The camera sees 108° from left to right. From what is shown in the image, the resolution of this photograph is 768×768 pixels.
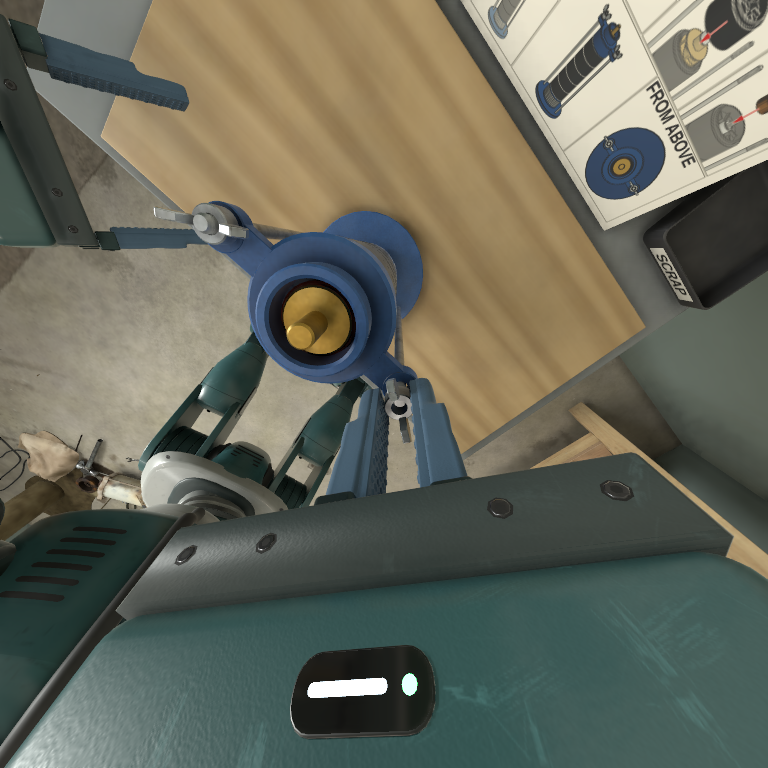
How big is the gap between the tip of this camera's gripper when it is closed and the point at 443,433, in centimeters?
5.5

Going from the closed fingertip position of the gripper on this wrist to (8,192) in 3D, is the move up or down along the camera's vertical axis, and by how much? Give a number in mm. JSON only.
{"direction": "up", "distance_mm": 123}

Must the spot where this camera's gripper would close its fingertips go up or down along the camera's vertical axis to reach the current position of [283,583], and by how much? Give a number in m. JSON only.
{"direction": "down", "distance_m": 0.029}

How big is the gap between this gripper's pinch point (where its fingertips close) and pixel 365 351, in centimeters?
3.3

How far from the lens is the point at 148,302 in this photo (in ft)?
4.033

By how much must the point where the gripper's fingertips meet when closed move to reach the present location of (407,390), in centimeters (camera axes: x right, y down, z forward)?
(0.4, -0.5, -0.4)

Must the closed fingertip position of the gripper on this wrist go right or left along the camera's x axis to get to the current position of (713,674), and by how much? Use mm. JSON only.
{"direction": "right", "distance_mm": 27}

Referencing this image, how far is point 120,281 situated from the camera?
119.5cm

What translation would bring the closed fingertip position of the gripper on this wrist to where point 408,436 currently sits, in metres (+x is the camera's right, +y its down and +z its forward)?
(0.004, 0.018, -0.010)

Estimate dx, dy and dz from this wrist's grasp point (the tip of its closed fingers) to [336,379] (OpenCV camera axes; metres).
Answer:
(-0.036, -0.011, 0.011)

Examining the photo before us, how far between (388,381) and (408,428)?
30 millimetres

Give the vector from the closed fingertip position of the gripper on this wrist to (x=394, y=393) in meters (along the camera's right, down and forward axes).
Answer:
(-0.003, -0.004, -0.022)

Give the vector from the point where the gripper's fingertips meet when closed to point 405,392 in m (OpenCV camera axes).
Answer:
(0.003, -0.004, -0.007)

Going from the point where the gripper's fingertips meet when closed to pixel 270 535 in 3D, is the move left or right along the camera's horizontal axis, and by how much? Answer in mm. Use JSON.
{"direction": "left", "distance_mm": 34}

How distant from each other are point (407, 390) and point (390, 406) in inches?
0.50

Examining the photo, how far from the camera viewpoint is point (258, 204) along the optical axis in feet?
1.150

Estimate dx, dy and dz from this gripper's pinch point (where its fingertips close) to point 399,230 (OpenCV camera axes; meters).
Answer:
(0.011, -0.199, 0.194)

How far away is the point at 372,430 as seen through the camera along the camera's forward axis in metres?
0.114

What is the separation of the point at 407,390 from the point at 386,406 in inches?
0.56

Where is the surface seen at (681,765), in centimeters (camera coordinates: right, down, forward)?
(2.7, 3.5, 2.6)
